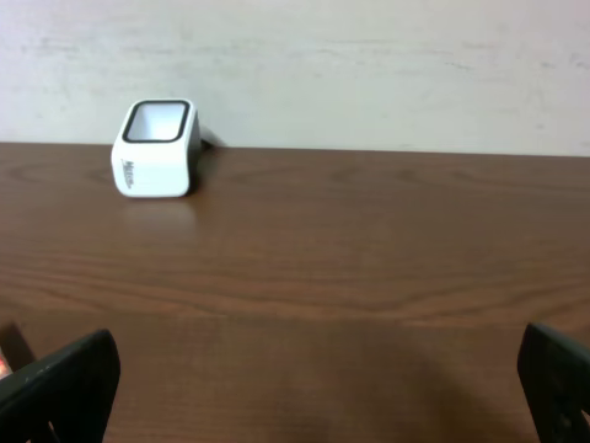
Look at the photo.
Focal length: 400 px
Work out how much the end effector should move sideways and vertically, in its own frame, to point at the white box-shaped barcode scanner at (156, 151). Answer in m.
Left by 0.178 metres / down by 0.045 metres.

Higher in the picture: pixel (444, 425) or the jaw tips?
The jaw tips.

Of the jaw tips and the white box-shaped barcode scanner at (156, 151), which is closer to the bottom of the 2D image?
The jaw tips.

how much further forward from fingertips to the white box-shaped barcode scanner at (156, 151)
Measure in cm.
Around 36.6 centimetres.

